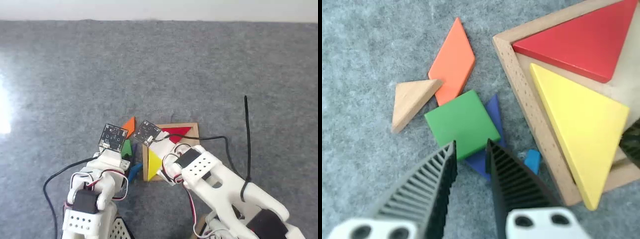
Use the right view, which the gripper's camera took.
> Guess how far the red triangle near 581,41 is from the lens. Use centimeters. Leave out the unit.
15.3
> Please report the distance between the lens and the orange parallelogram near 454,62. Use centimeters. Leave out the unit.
15.6
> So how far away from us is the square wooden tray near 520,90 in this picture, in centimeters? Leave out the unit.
14.9
